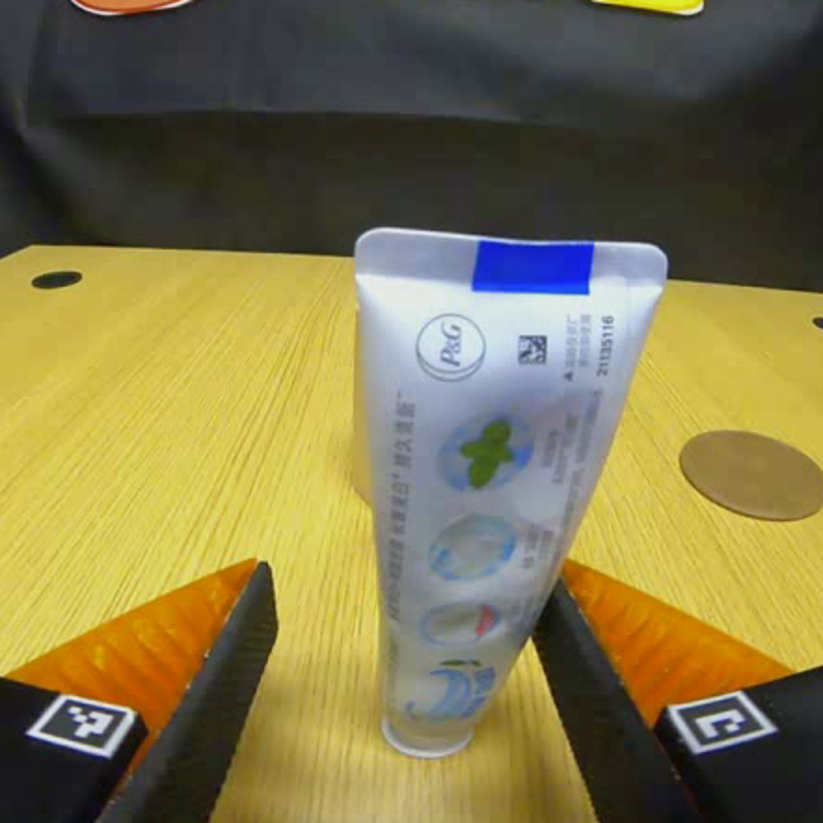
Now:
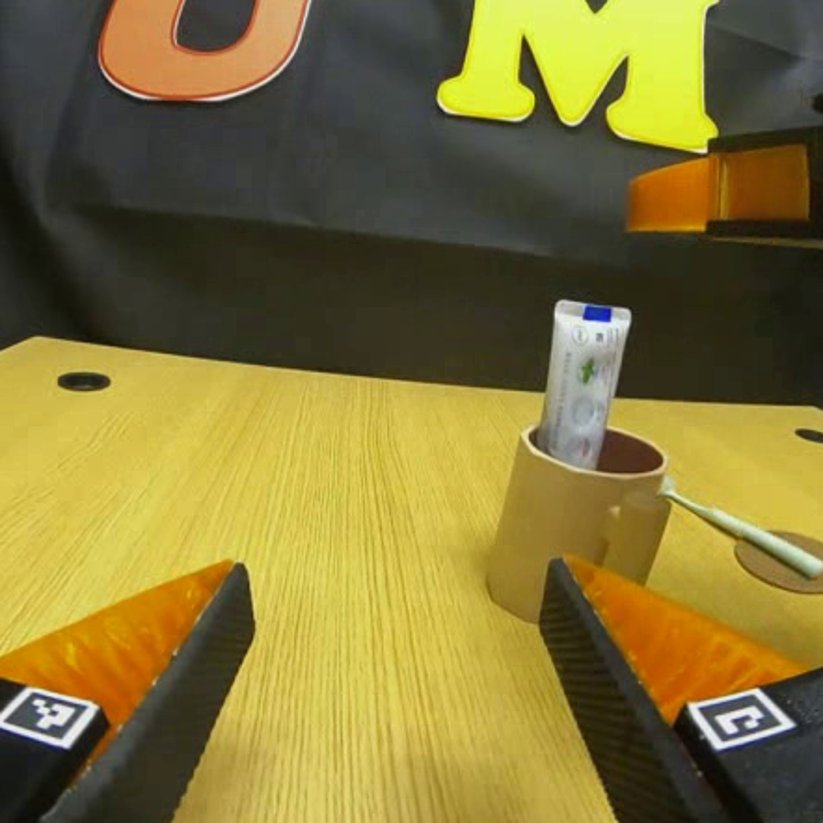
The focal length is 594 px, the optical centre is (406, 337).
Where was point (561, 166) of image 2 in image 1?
[527, 32]
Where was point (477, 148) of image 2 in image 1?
[437, 20]
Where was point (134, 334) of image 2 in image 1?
[119, 232]
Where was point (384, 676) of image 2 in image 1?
[204, 529]
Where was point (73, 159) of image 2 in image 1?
[48, 78]
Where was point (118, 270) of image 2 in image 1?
[97, 174]
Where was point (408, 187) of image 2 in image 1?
[366, 66]
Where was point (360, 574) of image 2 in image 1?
[233, 433]
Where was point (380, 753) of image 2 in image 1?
hidden
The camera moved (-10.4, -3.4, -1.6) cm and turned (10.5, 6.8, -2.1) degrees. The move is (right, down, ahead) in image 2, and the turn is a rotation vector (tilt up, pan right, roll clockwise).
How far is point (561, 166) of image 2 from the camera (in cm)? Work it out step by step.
Same point in image 1: (527, 32)
Lens distortion: too large to triangulate
Depth by eye ≈ 62.1 cm
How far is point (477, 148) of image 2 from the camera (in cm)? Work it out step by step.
Same point in image 1: (437, 20)
Lens distortion: too large to triangulate
Depth by eye ≈ 61.4 cm
